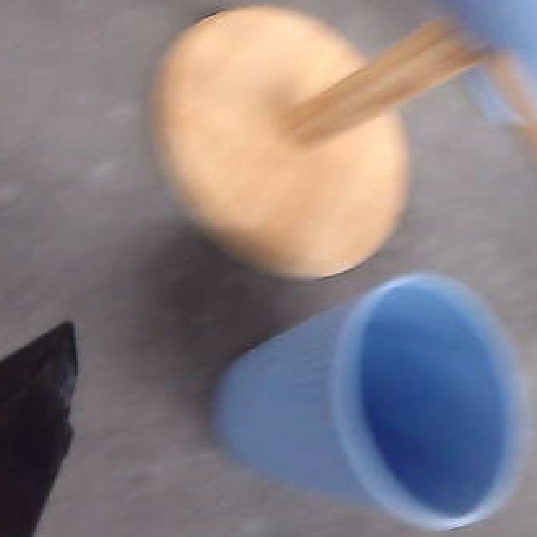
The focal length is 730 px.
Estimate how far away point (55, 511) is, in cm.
27.7
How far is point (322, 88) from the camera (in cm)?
41.3
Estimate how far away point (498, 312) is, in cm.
45.6
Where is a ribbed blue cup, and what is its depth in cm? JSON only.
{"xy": [302, 403], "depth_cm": 25.4}
